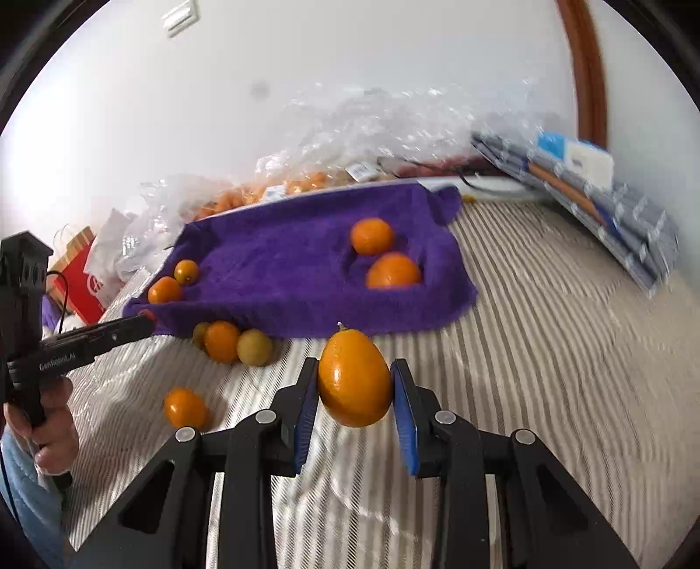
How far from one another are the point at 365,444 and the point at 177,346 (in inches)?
8.33

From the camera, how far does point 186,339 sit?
23.4 centimetres

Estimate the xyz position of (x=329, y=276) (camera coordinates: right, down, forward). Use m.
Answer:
(-0.023, -0.019, 0.246)

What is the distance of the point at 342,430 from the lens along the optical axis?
0.143 meters

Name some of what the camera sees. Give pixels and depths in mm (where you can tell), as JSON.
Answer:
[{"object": "oval orange fruit", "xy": [354, 377], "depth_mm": 99}, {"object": "red paper bag", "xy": [81, 280]}, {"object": "folded plaid cloth", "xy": [613, 215]}]

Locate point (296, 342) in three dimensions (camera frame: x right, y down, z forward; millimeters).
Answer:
(-45, 34, 204)

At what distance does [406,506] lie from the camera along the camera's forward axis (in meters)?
0.102

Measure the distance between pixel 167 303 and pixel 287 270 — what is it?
0.431 feet

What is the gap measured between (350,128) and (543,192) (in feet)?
1.079

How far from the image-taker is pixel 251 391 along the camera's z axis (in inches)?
6.91

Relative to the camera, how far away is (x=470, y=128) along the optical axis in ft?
1.056

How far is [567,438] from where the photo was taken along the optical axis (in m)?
0.101

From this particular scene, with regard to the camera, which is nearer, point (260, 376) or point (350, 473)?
point (350, 473)

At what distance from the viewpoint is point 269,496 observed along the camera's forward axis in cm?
5.0

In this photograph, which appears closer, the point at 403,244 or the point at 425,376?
the point at 425,376

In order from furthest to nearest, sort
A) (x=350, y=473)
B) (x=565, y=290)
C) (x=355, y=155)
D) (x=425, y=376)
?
(x=355, y=155) → (x=565, y=290) → (x=425, y=376) → (x=350, y=473)

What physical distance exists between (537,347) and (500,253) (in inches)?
4.53

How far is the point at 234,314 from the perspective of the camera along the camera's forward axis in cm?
20.1
